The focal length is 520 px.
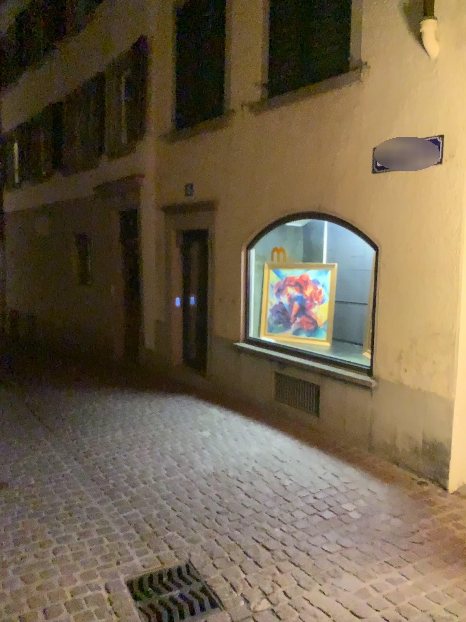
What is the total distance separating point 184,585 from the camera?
9.12 ft

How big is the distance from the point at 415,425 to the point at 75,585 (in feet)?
8.87

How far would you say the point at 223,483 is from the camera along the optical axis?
3955 millimetres

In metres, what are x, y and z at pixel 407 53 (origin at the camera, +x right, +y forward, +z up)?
(1.37, 4.07, 1.96)

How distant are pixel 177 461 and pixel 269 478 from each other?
0.82m

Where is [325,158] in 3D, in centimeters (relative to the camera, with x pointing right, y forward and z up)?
(86, 483, 135)

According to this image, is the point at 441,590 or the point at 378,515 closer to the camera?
the point at 441,590

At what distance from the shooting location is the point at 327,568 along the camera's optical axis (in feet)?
9.39

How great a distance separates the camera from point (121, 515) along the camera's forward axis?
350 cm

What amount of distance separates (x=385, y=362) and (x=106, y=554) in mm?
2609

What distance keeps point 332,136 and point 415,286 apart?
1.63 metres

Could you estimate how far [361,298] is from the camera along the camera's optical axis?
191 inches

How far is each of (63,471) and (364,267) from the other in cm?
315

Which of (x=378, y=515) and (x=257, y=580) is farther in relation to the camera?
(x=378, y=515)

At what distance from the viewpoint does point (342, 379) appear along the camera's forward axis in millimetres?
4801

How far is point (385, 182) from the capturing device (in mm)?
4270

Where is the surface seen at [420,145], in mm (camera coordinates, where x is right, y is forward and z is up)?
(1434, 3977, 1207)

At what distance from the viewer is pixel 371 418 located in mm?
4500

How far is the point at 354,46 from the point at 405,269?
203 cm

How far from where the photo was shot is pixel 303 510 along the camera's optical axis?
11.6 ft
